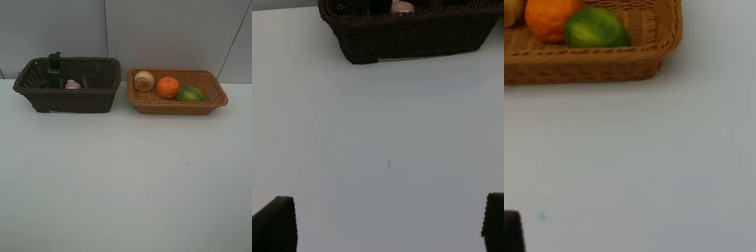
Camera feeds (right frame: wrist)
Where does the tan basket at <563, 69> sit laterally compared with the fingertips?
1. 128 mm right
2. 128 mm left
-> 2
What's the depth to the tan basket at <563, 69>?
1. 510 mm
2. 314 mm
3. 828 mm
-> 1
